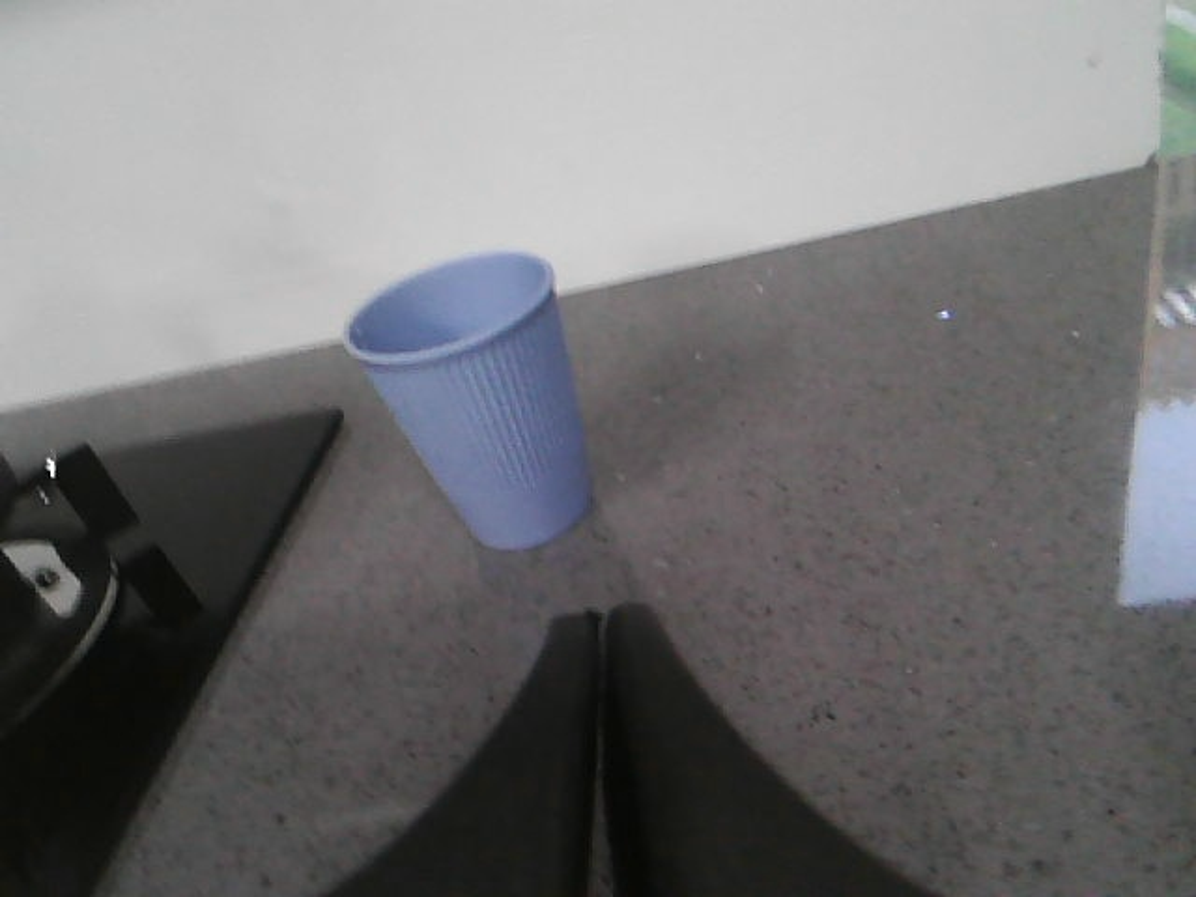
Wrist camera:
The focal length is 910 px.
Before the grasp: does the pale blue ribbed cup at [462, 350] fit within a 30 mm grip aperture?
nope
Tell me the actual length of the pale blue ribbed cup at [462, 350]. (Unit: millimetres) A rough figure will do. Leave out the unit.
120
